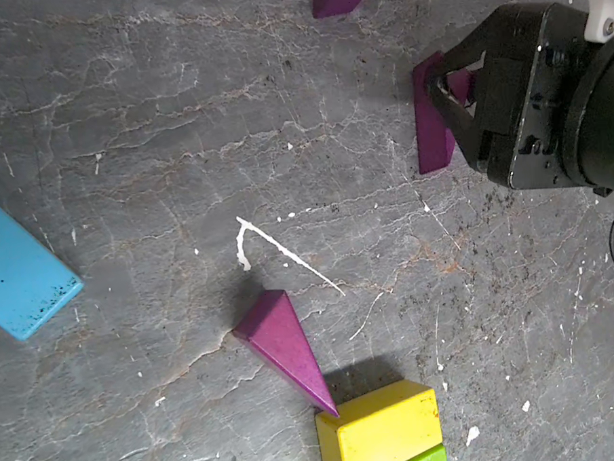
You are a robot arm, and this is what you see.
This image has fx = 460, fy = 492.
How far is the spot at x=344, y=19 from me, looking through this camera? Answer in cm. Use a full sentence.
The camera sees the spot at x=344, y=19 at a depth of 27 centimetres.

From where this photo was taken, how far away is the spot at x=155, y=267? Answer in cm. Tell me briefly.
The spot at x=155, y=267 sits 22 centimetres from the camera.

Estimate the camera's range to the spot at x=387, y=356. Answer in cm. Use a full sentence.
From where the picture was taken, the spot at x=387, y=356 is about 26 centimetres away.

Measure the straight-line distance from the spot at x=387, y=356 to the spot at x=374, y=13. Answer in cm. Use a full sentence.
In the real scene, the spot at x=387, y=356 and the spot at x=374, y=13 are separated by 19 centimetres, point to point.

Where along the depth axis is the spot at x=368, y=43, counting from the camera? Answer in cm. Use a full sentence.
The distance from the camera to the spot at x=368, y=43 is 27 centimetres.

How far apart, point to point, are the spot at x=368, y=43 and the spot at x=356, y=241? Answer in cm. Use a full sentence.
Taking depth into account, the spot at x=368, y=43 and the spot at x=356, y=241 are 11 centimetres apart.

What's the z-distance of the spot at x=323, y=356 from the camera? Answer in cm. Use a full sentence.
The distance between the lens and the spot at x=323, y=356 is 24 centimetres.

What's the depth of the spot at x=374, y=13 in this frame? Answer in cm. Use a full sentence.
The spot at x=374, y=13 lies at roughly 28 centimetres from the camera.

